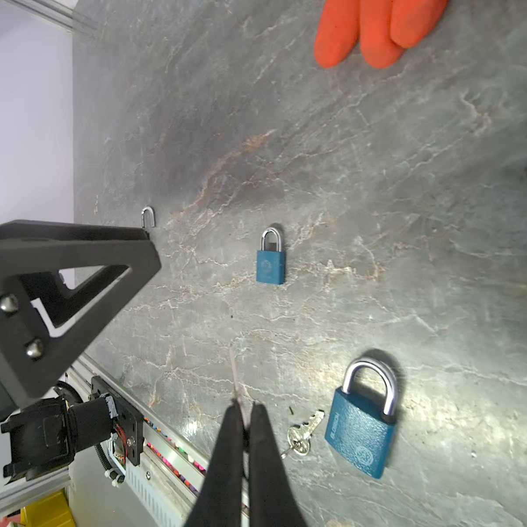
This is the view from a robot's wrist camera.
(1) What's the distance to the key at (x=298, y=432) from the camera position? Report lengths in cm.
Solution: 22.7
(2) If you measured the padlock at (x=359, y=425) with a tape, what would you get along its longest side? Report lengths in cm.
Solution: 6.2
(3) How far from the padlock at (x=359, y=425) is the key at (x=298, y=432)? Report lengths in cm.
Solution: 6.4
